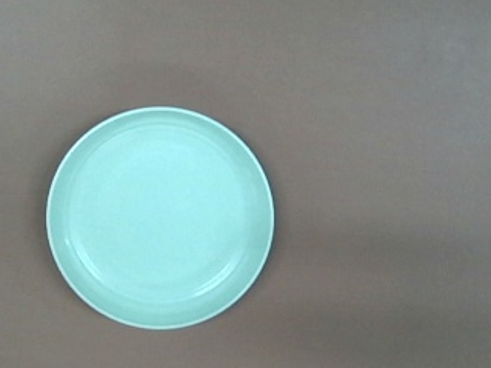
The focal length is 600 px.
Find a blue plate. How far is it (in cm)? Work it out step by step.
Pixel: (159, 217)
Edge pixels: (46, 218), (273, 218)
Size in the image = 273 - 46 = 227 px
Physical size ≈ 19.8 cm
Distance = focal length × physical size / size in the image = 600 × 19.8 / 227 = 52.3 cm
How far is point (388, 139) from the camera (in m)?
0.53
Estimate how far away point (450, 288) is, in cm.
56.1
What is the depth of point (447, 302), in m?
0.56
